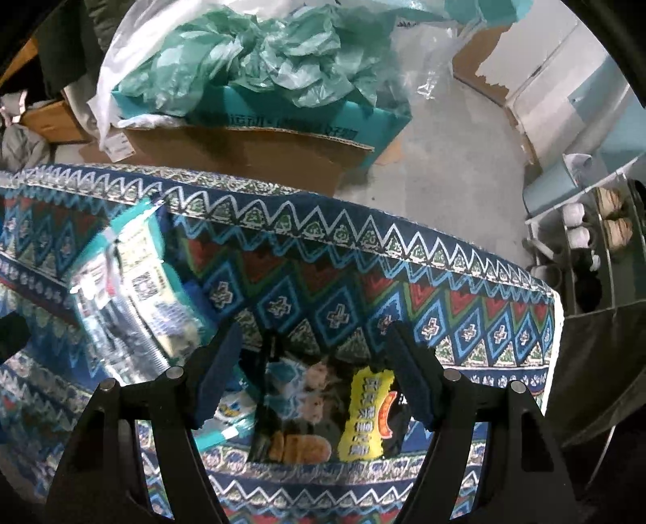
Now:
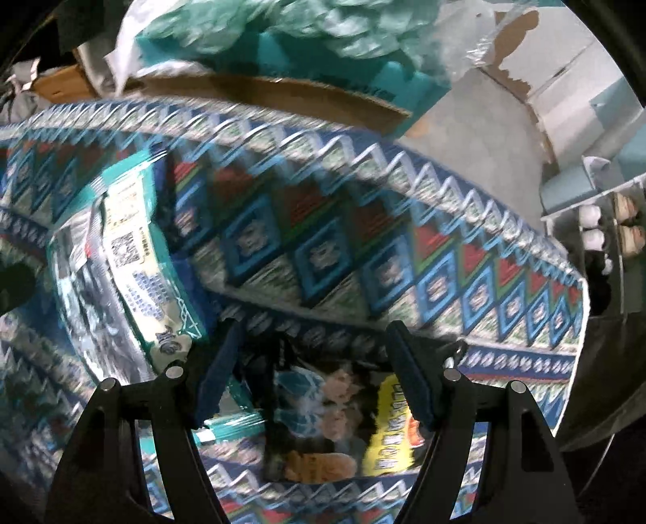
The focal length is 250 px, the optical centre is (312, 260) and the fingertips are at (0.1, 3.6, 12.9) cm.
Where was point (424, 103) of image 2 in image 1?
[389, 134]
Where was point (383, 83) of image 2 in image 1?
[343, 123]
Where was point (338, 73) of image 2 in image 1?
[301, 116]
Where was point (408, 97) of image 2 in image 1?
[370, 132]
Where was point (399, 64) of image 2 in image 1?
[356, 103]
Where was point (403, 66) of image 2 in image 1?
[360, 105]
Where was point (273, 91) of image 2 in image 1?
[243, 138]
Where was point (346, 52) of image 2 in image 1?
[302, 102]
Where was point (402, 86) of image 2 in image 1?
[362, 122]
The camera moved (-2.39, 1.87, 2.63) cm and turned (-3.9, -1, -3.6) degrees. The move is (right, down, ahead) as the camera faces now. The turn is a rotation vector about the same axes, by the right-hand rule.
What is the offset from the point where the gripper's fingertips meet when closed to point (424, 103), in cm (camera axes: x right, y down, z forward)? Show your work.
Same point in image 1: (389, 134)
Lens distortion: too large to triangulate
Estimated depth ≈ 22.2 cm
Right of the camera ≈ 12.8 cm
Down from the camera ≈ -17.9 cm
From the fingertips = (right, down, depth) − fingertips = (12.8, -17.9, 22.2) − (0.1, 3.6, 12.9) = (12.7, -21.5, 9.3) cm
Would closing now pinch that exact spot? no
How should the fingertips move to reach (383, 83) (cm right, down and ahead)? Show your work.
Same point in image 1: (343, 123)
Lens distortion: too large to triangulate
Estimated depth ≈ 20.2 cm
Right of the camera ≈ 7.3 cm
Down from the camera ≈ -18.3 cm
From the fingertips = (right, down, depth) − fingertips = (7.3, -18.3, 20.2) − (0.1, 3.6, 12.9) = (7.2, -21.9, 7.3) cm
Would closing now pinch that exact spot? no
